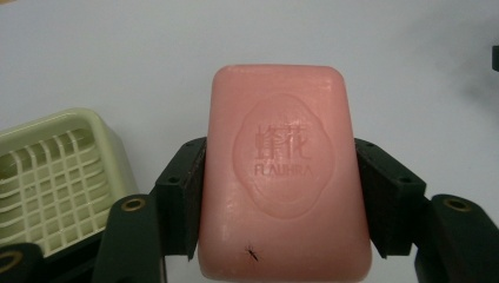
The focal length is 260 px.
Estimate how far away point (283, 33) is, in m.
0.27
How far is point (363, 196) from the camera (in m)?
0.08
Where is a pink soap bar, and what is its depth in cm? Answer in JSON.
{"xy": [283, 232], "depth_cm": 7.3}
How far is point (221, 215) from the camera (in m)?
0.07
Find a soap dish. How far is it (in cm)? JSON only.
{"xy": [66, 177], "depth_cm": 16.9}
